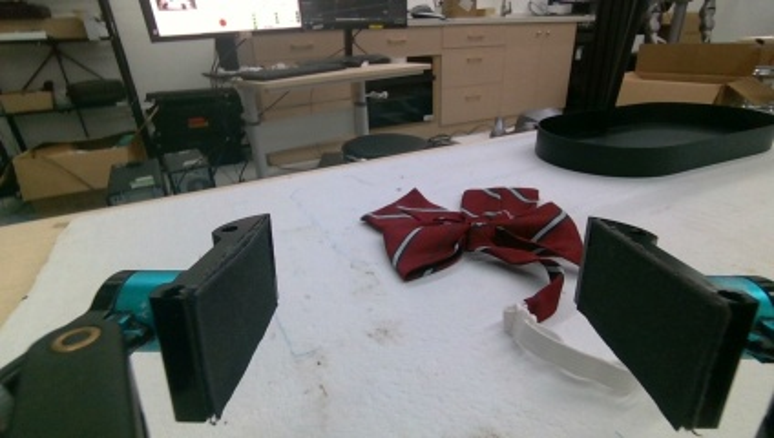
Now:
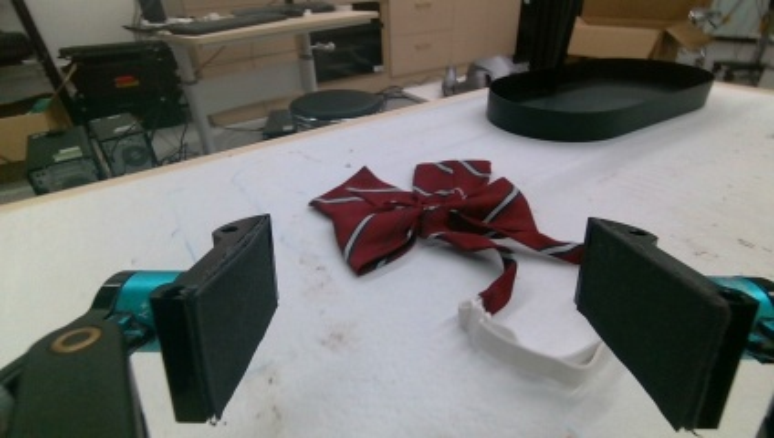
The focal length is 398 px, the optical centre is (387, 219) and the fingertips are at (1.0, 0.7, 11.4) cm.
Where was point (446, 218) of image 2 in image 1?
[493, 234]
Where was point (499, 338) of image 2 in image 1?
[544, 336]
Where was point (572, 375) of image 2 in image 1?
[620, 379]
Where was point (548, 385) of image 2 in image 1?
[596, 390]
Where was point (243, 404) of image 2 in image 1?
[292, 380]
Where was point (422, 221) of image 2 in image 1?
[469, 236]
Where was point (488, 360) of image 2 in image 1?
[533, 362]
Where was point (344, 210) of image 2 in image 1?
[393, 224]
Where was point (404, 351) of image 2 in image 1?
[448, 348]
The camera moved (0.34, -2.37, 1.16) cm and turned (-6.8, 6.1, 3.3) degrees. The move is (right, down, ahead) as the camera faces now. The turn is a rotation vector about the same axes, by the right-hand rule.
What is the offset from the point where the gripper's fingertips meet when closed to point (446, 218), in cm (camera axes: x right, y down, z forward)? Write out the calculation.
In image 1: (493, 234)
Lens distortion: small
Corrected for the turn = (493, 234) rotated by (6.8, -6.1, -3.3) degrees = (448, 182)
Parallax in y = 182 - 218 = -36 px
Pixels from centre = 182 - 219 = -37 px
Depth = (focal length × move down - pixels from centre × move ahead) / parallax = (398 × (-2.37) - (-37) × 1.16) / (-36) = (-943.26 - (-42.92)) / (-36) = -900.34 / (-36) = 25.0 cm
Right of the camera = (x - centre x) × depth / focal length = (446 - 387) × 25.0 / 398 = 3.7 cm
Down from the camera = (y - centre y) × depth / focal length = (218 - 219) × 25.0 / 398 = -0.1 cm
From the fingertips = (right, down, depth) - fingertips = (3.7, -0.1, 25.0) - (1.0, 0.7, 11.4) = (2.7, -0.8, 13.6) cm
Is that point where the fingertips would close? no
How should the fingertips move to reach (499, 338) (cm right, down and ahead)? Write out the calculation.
In image 1: (544, 336)
Lens distortion: small
Corrected for the turn = (544, 336) rotated by (6.8, -6.1, -3.3) degrees = (498, 276)
Parallax in y = 276 - 338 = -62 px
Pixels from centre = 276 - 219 = 57 px
Depth = (focal length × move down - pixels from centre × move ahead) / parallax = (398 × (-2.37) - 57 × 1.16) / (-62) = (-943.26 - 66.12) / (-62) = -1009.38 / (-62) = 16.3 cm
Right of the camera = (x - centre x) × depth / focal length = (499 - 387) × 16.3 / 398 = 4.6 cm
Down from the camera = (y - centre y) × depth / focal length = (338 - 219) × 16.3 / 398 = 4.9 cm
From the fingertips = (right, down, depth) - fingertips = (4.6, 4.9, 16.3) - (1.0, 0.7, 11.4) = (3.6, 4.2, 4.9) cm
Is that point where the fingertips would close? no
